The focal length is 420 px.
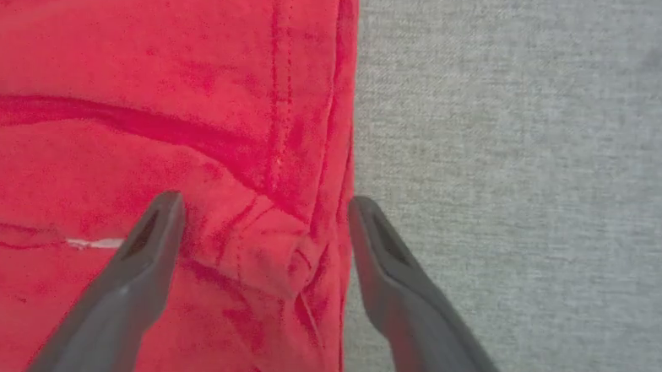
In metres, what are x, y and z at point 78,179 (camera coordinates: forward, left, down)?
(0.119, 0.079, -0.002)

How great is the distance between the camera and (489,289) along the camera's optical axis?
0.439ft

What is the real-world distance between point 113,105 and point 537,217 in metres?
0.13

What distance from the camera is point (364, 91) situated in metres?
0.13

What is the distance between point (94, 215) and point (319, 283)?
7.2 centimetres

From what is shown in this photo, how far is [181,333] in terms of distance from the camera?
4.99 inches

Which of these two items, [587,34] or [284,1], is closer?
[284,1]

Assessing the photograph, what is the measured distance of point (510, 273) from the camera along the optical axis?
13.4cm

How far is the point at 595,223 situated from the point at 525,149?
0.03 meters

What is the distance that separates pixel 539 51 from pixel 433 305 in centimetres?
9.4

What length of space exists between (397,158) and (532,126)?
40mm

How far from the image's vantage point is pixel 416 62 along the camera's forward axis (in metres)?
0.13

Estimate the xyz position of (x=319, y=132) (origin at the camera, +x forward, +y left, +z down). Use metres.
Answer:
(0.119, 0.003, -0.015)

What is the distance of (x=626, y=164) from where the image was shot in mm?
136

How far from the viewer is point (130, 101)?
0.12 meters

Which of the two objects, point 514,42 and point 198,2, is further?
point 514,42

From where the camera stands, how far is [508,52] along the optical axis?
0.13m

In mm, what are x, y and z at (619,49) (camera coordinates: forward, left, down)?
(136, -84, -41)

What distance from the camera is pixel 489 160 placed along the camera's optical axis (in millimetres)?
133

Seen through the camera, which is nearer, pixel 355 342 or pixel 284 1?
pixel 284 1

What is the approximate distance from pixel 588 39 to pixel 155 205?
0.13 metres
